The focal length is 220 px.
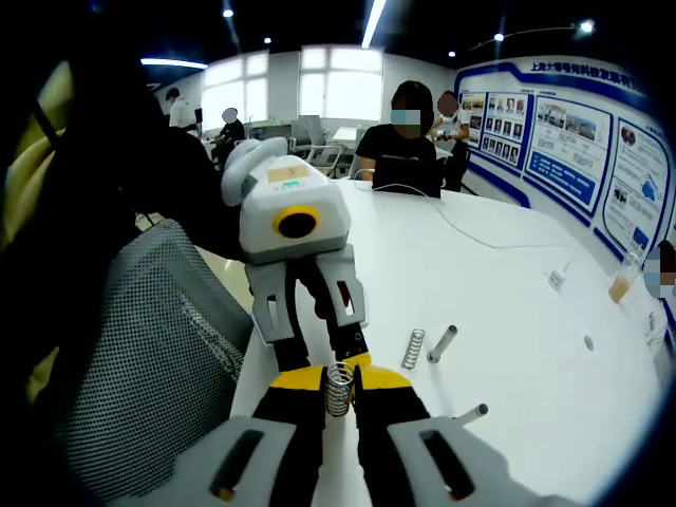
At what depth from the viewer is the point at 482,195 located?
2975mm

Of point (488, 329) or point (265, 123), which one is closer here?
point (488, 329)

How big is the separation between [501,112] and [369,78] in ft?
8.612

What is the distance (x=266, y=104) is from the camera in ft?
11.655

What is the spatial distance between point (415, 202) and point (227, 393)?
63.5cm

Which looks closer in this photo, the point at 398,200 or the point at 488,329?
the point at 488,329

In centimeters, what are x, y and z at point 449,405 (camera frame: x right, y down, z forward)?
(11.5, 15.4, 18.1)

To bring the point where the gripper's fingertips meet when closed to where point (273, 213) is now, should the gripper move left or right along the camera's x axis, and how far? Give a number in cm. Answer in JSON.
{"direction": "left", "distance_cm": 4.2}

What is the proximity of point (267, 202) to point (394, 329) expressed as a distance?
220mm

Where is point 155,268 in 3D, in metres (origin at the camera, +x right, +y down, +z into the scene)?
(-0.177, 0.007, 0.157)

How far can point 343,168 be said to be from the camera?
214.4 cm

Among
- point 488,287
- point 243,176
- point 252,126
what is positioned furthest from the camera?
point 252,126

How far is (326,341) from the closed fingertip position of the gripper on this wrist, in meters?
0.129

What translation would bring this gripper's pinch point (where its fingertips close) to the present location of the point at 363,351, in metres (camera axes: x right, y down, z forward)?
(0.011, 0.000, 0.019)

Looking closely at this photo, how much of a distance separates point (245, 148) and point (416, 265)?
1.072 feet

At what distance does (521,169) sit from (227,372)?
10.639 feet

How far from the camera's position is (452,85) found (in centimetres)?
314.0

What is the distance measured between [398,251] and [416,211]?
214 millimetres

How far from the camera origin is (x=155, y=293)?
154mm

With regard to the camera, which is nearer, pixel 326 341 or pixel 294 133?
pixel 326 341

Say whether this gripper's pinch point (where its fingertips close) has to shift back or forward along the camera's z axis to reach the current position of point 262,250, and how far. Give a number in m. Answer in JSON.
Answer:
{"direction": "forward", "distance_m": 0.019}

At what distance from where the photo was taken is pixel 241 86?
3.210 metres

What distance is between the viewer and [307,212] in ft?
0.402

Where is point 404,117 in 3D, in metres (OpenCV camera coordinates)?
(0.264, -0.609, 0.777)

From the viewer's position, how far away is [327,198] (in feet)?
0.401

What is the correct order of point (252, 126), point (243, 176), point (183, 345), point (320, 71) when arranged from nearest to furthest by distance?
1. point (243, 176)
2. point (183, 345)
3. point (320, 71)
4. point (252, 126)

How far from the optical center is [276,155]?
0.452 ft
